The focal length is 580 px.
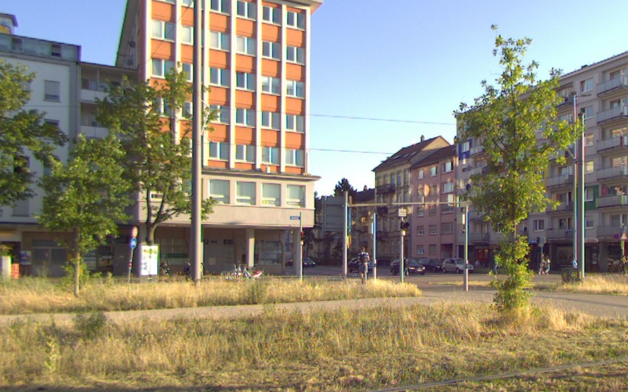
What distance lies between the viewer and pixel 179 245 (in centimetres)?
5358

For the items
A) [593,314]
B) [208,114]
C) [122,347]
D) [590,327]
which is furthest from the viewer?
[208,114]

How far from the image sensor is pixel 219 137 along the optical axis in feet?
158

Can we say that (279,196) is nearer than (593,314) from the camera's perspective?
No

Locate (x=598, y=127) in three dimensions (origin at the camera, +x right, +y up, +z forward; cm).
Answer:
(2913, 699, 5640)

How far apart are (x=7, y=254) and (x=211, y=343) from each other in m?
34.5

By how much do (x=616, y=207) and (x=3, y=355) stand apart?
56.8m

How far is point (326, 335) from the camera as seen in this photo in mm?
9824

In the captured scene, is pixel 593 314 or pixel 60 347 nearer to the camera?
pixel 60 347

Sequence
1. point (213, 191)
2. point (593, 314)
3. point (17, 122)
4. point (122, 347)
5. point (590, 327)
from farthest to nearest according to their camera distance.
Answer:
point (213, 191)
point (17, 122)
point (593, 314)
point (590, 327)
point (122, 347)

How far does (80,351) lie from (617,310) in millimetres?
11085

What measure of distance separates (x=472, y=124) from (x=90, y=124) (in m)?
45.5

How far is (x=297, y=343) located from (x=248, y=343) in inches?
37.3

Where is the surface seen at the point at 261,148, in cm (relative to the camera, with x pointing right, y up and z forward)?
(-444, 397, 5325)

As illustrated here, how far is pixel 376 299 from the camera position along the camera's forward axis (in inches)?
581

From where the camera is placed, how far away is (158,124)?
40774 mm

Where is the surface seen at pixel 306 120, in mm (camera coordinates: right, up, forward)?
(-433, 6189, 50732)

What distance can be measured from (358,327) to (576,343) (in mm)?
4266

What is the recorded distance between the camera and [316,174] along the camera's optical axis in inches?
1966

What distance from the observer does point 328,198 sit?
4317 centimetres

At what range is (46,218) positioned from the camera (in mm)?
17403

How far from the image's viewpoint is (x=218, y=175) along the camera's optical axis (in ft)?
156

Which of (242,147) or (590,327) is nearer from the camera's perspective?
(590,327)
